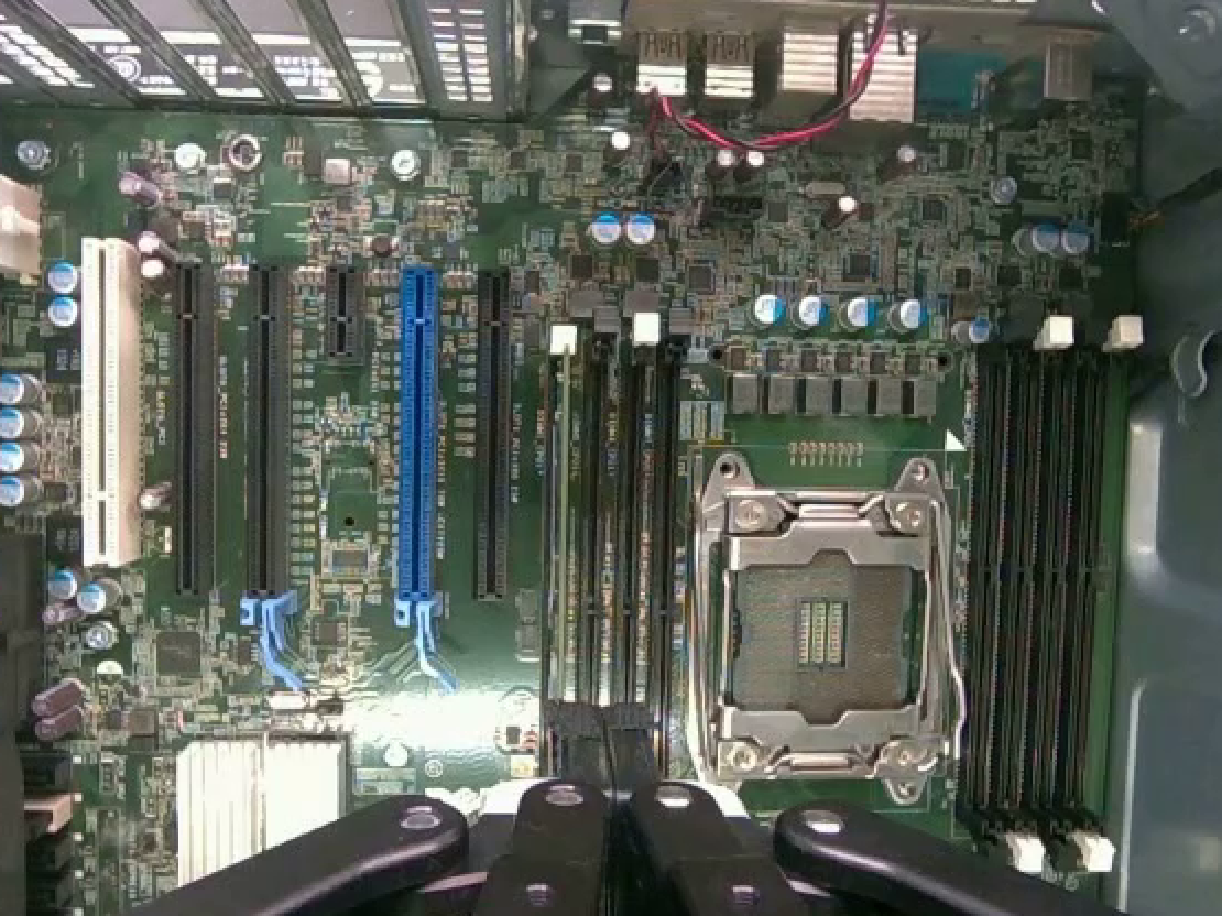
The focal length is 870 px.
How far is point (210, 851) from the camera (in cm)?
23.6
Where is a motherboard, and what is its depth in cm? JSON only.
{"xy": [441, 437], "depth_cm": 24.3}
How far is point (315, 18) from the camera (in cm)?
18.1
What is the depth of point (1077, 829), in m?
0.248
